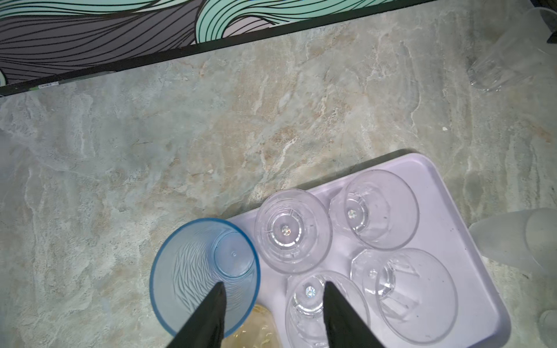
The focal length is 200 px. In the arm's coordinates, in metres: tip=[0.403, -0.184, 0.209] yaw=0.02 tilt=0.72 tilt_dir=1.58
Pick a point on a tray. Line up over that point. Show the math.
Tray: at (482, 325)
Where the gripper would land: (271, 253)
Offset right in the image ≈ 0.297 m
Offset up in the image ≈ -0.094 m
Image right, in the arm's axes = (cos(yaw), sin(yaw)) = (cos(0.02), sin(0.02)) = (1.000, 0.020)
Image up, in the arm's axes = (-sin(yaw), cos(yaw)) = (-0.020, 1.000)
Move = offset right · image right + offset up · image up = 0.297 · (1.000, 0.020) + (-0.094) · (-0.020, 1.000) = (0.299, -0.088) m
New position = tip + move = (0.403, -0.184) + (0.299, -0.088) = (0.702, -0.272) m
Distance to move = √(0.299² + (-0.088)²) = 0.312 m
Lined up already (within 0.02 m)? 0.312 ≥ 0.02, so no
